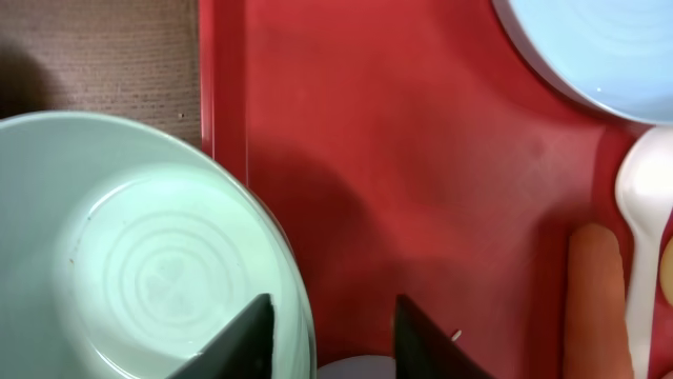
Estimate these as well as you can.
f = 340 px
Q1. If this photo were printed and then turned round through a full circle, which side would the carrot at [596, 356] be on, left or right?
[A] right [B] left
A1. A

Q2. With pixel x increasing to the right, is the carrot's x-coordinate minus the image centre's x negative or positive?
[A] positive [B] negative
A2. A

